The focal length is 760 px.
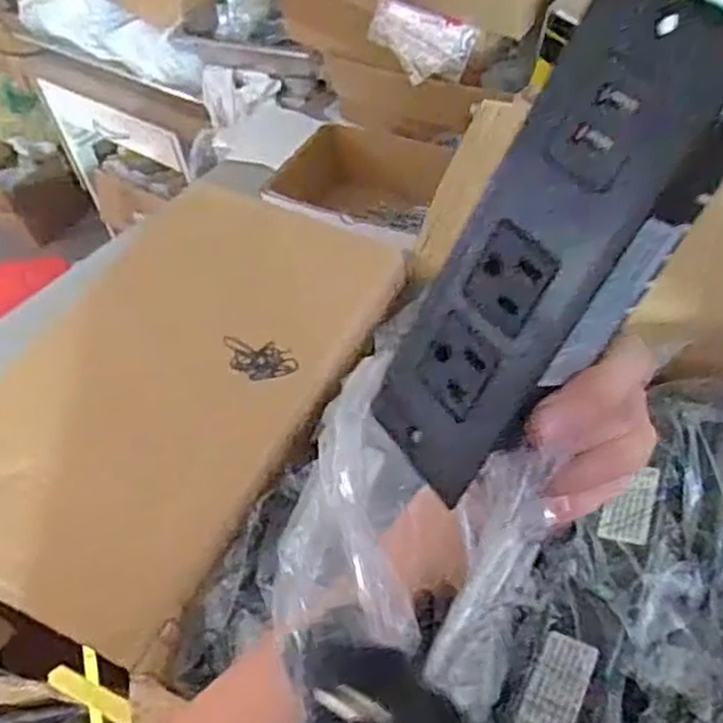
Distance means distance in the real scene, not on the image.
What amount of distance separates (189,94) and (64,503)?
3.318ft

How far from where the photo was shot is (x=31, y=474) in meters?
0.47

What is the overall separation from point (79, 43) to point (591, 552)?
1367mm

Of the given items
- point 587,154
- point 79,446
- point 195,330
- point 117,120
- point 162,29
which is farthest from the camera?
point 117,120

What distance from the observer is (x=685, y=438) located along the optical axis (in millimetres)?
495

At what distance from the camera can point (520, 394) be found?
0.23 metres

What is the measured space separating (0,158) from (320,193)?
1.84 m

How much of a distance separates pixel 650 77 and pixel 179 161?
1325 mm

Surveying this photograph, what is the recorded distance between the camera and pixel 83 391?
512 millimetres

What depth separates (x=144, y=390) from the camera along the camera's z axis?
518 mm

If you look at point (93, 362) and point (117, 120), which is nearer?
point (93, 362)

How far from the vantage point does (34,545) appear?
1.462ft

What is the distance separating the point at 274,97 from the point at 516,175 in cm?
111.4

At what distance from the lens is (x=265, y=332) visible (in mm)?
541

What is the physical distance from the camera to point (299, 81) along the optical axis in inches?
50.06

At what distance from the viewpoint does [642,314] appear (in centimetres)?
57.3

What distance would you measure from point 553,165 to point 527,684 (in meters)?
0.30

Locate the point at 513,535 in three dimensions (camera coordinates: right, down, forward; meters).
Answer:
(0.047, 0.053, 0.228)

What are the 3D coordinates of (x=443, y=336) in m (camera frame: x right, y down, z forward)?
(0.027, -0.008, 0.247)

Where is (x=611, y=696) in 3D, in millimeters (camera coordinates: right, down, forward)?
(137, 184, 402)

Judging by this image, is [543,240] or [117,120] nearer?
[543,240]

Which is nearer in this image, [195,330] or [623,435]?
[623,435]

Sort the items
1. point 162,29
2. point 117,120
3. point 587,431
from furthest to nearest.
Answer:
point 117,120, point 162,29, point 587,431
